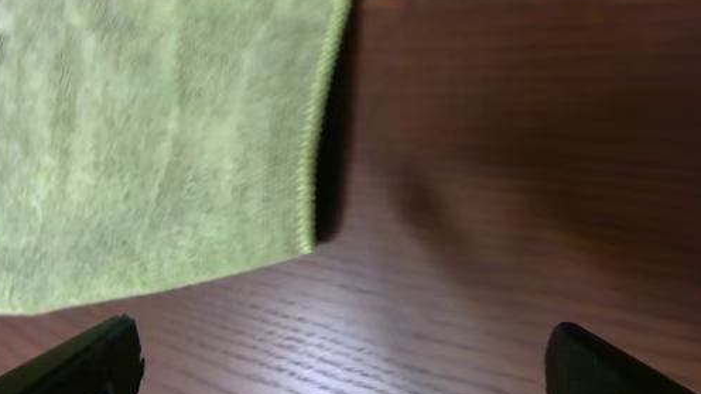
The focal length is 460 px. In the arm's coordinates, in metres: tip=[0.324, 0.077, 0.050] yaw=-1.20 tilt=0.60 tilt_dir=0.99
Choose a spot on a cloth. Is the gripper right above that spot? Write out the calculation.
Cloth: pixel (112, 62)
Where the gripper would land: (408, 303)
Error right in the picture ≈ -0.132 m
Error up in the picture ≈ 0.096 m
Picture right, in the arm's axes = (cos(yaw), sin(yaw)) = (cos(-1.20), sin(-1.20)) = (0.362, -0.932)
Picture up, in the arm's axes = (-sin(yaw), cos(yaw)) = (0.932, 0.362)
Move = error right × picture right + error up × picture up = -0.132 × (0.362, -0.932) + 0.096 × (0.932, 0.362) = (0.042, 0.158) m
New position = tip + move = (0.324, 0.077) + (0.042, 0.158) = (0.366, 0.235) m
Distance to move = √(0.042² + 0.158²) = 0.163 m
Lined up (within 0.02 m)? 0.163 ≥ 0.02, so no
